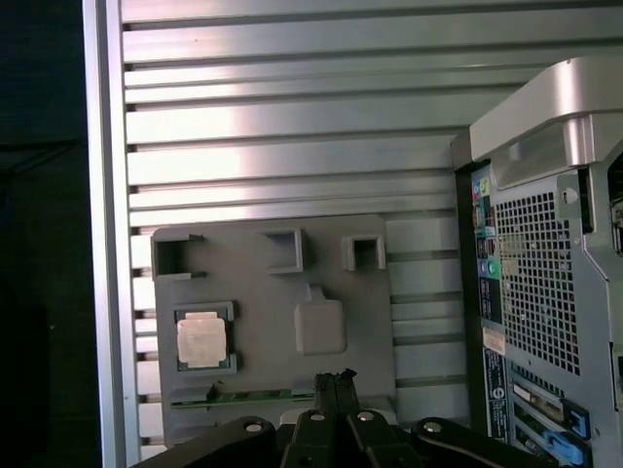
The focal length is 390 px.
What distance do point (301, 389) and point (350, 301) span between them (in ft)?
0.30

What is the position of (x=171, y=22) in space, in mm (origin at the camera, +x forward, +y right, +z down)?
(373, -135, -211)

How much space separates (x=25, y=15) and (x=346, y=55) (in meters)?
1.37

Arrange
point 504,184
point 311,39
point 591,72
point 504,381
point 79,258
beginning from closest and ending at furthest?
point 591,72 < point 504,184 < point 504,381 < point 311,39 < point 79,258

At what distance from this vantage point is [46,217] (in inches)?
46.54

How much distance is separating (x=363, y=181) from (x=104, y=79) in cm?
27.1

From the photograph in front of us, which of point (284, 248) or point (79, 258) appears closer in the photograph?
point (284, 248)

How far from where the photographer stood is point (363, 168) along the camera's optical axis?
370 millimetres

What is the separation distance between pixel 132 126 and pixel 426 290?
324mm

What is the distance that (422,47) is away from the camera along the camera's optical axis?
0.37 metres

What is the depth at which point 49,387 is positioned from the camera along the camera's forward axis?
1.16 meters

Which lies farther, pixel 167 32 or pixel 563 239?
pixel 167 32

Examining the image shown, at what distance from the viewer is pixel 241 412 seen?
355 millimetres

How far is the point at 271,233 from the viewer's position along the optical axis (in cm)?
32.7

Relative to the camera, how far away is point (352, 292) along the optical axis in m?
0.36

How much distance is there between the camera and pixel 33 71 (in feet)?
3.97

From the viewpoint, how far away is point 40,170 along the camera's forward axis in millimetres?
1188

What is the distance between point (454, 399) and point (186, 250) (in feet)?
0.95

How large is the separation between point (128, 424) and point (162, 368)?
6.7 centimetres

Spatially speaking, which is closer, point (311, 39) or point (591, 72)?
point (591, 72)

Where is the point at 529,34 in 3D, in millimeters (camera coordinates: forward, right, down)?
(371, 213, -199)

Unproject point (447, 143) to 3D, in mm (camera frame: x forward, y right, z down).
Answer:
(370, 132, -92)

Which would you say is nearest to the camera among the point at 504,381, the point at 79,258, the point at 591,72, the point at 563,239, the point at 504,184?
the point at 591,72
